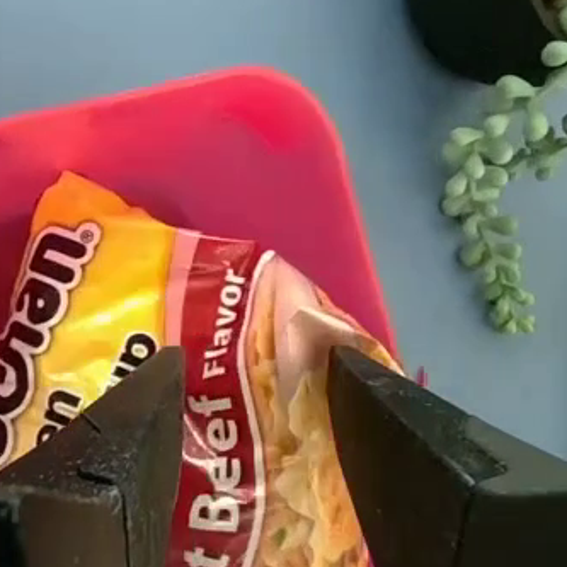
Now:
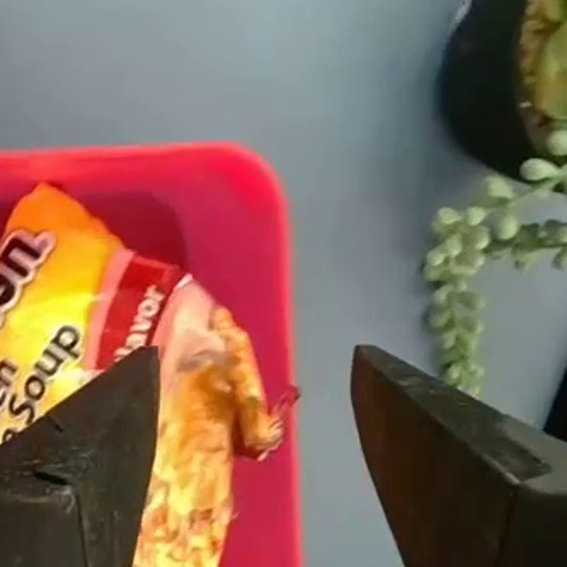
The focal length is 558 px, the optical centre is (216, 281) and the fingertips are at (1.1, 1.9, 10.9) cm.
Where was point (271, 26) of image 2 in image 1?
out of view
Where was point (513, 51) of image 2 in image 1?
out of view
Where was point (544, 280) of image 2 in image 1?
[556, 190]
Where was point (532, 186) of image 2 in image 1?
[552, 76]
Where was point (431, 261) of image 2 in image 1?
[452, 191]
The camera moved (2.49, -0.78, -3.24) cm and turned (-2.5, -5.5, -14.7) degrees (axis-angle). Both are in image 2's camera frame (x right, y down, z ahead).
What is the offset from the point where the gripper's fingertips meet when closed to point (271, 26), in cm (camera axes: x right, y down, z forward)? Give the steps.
In image 1: out of view, so can't triangulate
Depth ≈ 20.5 cm
Right of the camera ≈ 2.1 cm
Down from the camera ≈ -9.5 cm
From the fingertips = (right, down, depth) − fingertips = (2.1, -9.5, 20.5) − (1.1, 1.9, 10.9) = (1.0, -11.4, 9.6) cm
Between the fingers? no
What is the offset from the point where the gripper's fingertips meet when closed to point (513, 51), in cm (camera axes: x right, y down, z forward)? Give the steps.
In image 1: out of view, so can't triangulate
Depth ≈ 17.7 cm
Right of the camera ≈ 9.6 cm
Down from the camera ≈ -7.4 cm
From the fingertips = (right, down, depth) − fingertips = (9.6, -7.4, 17.7) − (1.1, 1.9, 10.9) = (8.5, -9.3, 6.8) cm
Between the fingers? no
